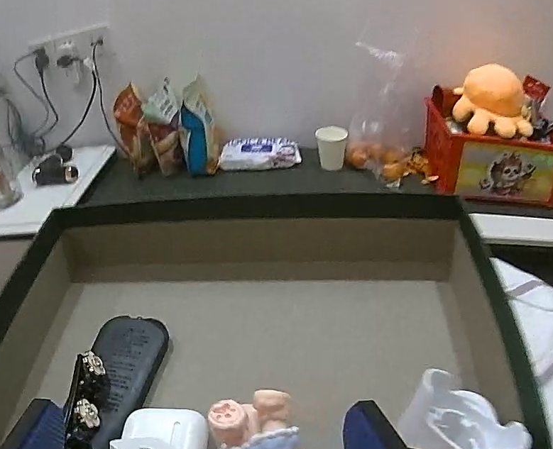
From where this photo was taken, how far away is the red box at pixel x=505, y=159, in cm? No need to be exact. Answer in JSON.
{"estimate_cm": 86}
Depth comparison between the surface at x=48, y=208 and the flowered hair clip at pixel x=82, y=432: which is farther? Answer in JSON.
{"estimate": "surface at x=48, y=208"}
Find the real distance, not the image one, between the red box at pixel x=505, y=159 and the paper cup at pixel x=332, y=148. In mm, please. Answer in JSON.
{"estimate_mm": 399}
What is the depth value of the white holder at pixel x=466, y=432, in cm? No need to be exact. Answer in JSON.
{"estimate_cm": 15}
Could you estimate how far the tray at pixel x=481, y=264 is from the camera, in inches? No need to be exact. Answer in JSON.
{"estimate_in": 9}
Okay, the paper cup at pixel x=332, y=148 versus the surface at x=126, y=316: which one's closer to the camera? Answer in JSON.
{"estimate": "surface at x=126, y=316"}
